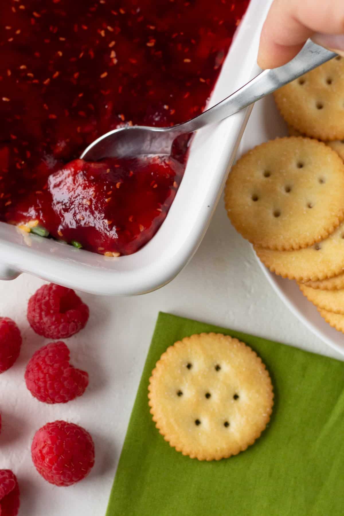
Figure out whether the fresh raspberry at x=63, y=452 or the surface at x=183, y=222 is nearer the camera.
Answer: The surface at x=183, y=222 is closer.
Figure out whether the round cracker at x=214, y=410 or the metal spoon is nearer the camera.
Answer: The metal spoon is closer.
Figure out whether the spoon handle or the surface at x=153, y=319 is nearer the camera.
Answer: The spoon handle is closer.
